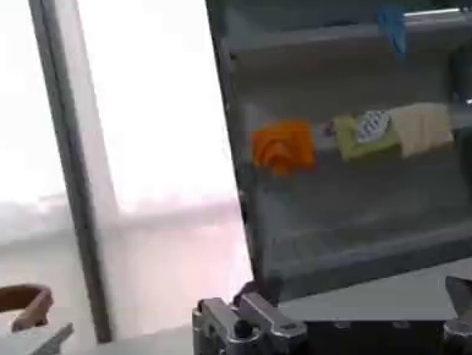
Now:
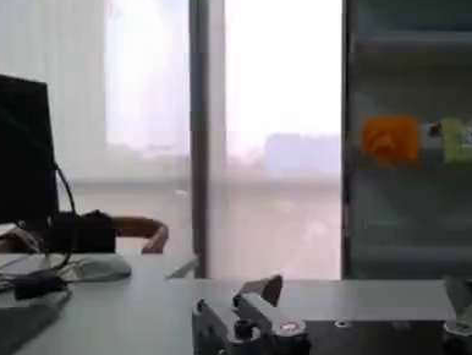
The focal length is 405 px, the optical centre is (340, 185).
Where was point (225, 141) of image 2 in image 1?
[108, 179]
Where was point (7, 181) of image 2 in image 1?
out of view
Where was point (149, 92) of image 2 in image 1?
[2, 138]
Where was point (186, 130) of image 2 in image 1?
[58, 174]
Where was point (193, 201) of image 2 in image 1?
[82, 254]
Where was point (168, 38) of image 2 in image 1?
[14, 73]
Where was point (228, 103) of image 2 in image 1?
[103, 136]
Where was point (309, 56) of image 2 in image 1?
[188, 73]
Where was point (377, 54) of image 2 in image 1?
[255, 61]
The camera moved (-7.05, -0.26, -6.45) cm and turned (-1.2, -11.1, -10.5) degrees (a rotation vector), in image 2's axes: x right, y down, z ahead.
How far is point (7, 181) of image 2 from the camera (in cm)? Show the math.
In image 1: out of view, so can't triangulate
Estimated depth ≈ 85.4 cm
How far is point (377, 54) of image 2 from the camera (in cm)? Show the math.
In image 1: (255, 61)
Lens distortion: small
With the camera's turn undone = (255, 61) rotated by (1.2, 11.1, 10.5) degrees = (358, 48)
Disparity in x = 358 - 377 = -19 px
Pixels from centre = 358 - 340 = 18 px
Depth = (focal length · move right - pixels from centre · move ahead) / disparity = (405 · (-7.05) - 18 · (-6.45)) / (-19) = (-2855.25 - (-116.1)) / (-19) = -2739.15 / (-19) = 144.2 cm
